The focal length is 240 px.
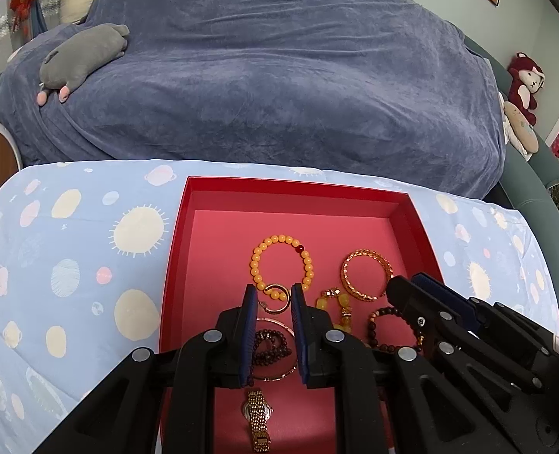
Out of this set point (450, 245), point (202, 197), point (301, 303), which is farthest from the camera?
point (450, 245)

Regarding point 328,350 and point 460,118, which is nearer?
point 328,350

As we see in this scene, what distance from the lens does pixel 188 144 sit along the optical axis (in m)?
0.660

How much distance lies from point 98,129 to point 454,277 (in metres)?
0.940

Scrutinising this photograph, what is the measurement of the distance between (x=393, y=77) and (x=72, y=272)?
1146 millimetres

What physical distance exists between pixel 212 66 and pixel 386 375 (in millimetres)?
820

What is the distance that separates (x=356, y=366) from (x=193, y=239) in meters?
0.198

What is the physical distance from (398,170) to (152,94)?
850 mm

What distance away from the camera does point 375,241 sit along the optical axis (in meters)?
0.260

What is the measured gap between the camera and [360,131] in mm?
666

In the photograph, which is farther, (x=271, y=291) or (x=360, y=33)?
(x=360, y=33)

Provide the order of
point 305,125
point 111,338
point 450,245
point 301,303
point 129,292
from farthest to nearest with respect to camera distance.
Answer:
point 305,125 > point 450,245 > point 129,292 > point 111,338 > point 301,303

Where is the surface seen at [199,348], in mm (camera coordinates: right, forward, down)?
(-27, 70, 41)

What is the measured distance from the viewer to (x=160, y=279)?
198 mm

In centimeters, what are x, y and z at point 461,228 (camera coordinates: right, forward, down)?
(29.5, 30.5, 0.2)

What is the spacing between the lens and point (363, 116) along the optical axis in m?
0.640

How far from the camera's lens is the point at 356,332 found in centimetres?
19.7

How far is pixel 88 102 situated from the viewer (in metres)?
0.500

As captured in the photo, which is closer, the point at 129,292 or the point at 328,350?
the point at 328,350

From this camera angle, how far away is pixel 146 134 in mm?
605

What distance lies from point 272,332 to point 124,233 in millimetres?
183

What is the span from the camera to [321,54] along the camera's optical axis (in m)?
0.742

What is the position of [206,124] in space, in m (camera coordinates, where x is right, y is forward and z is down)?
(-0.206, 0.614, -0.293)
